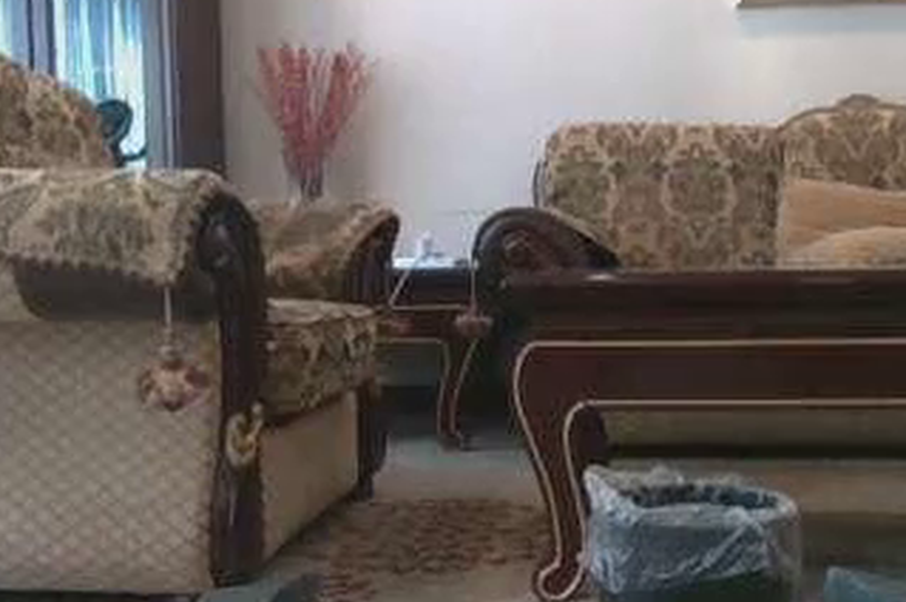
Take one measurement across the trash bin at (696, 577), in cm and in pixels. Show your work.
Actual size: about 21.9 cm
Edge pixels: (592, 577), (796, 577)
Size in pixels = 796 - 592 = 204 px
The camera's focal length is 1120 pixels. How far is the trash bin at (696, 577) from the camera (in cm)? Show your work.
Distance from the camera = focal length * actual size / size in pixels = 1120 * 21.9 / 204 = 120.2 cm
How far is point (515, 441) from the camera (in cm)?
318.5
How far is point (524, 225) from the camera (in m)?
2.94
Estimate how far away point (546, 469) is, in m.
1.77
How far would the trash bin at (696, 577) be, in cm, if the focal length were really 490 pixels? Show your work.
Distance from the camera = focal length * actual size / size in pixels = 490 * 21.9 / 204 = 52.6 cm
